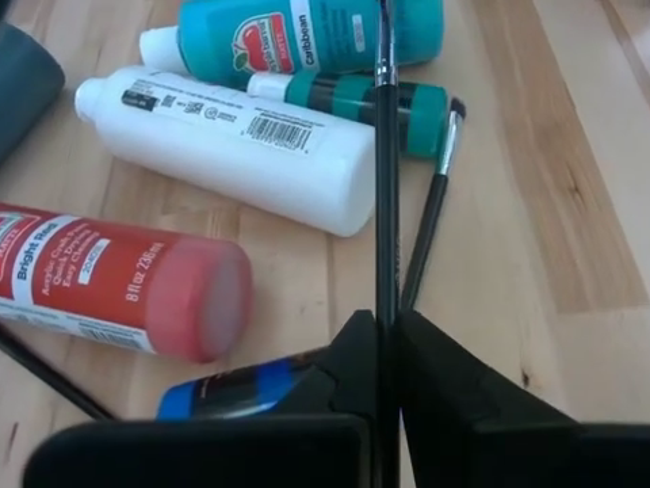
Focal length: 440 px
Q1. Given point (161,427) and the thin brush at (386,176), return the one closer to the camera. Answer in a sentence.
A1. Point (161,427) is closer to the camera.

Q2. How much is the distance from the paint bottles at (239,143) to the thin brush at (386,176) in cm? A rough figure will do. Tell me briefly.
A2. Approximately 10 centimeters.

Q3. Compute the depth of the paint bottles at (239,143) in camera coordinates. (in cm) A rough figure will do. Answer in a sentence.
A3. Its depth is about 19 centimeters.

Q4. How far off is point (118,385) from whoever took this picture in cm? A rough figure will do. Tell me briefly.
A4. Somewhere near 20 centimeters.

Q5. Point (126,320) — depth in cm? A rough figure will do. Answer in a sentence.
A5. I'd estimate 16 centimeters.

